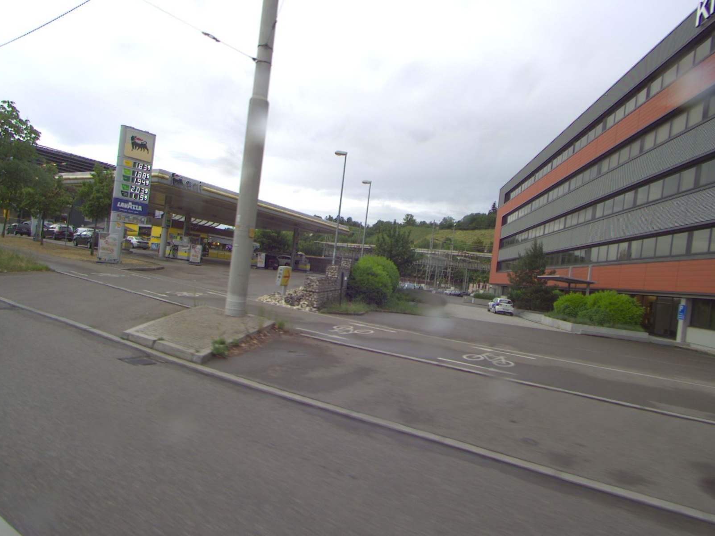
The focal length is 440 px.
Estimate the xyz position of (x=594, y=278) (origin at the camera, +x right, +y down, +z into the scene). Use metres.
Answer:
(20.85, 0.87, 38.94)

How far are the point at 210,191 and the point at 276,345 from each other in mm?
27790

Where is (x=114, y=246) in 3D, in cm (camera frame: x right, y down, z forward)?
(-1245, -104, 2258)

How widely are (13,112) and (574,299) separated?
113 ft

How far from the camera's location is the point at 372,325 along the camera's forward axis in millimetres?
12535

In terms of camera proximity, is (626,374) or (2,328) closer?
(2,328)

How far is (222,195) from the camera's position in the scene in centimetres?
3455

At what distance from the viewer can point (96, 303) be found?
11.0m

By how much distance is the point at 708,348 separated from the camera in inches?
978

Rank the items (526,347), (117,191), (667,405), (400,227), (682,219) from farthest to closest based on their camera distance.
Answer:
(400,227), (682,219), (117,191), (526,347), (667,405)

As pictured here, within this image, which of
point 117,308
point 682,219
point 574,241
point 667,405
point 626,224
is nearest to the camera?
point 667,405

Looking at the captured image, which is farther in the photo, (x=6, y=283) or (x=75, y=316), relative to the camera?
(x=6, y=283)

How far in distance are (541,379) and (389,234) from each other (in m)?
48.2

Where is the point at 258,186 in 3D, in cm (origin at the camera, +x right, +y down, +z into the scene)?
(-231, -182, 1036)

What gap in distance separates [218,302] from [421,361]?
788cm

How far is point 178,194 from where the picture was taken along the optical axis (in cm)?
3538

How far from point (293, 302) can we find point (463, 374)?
8289 mm

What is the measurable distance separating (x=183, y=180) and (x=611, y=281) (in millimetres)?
33854

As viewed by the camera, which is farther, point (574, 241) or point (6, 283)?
point (574, 241)

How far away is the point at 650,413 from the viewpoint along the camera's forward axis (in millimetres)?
6416

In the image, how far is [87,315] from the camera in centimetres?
940

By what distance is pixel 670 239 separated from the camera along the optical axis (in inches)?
1306

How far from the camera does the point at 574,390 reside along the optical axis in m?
7.27
